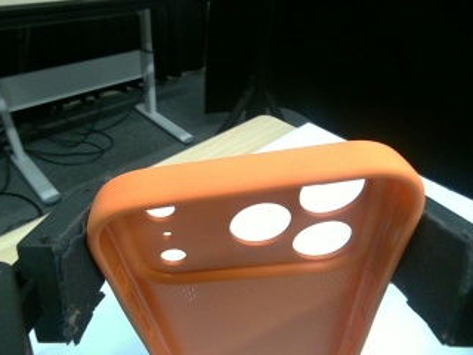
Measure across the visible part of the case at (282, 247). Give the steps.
Real span ≈ 7.5 cm
Edges: (89, 247), (404, 247)
Apparent span = 404 - 89 = 315 px
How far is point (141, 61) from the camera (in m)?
1.69
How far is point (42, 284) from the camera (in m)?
0.07
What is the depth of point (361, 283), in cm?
9.4
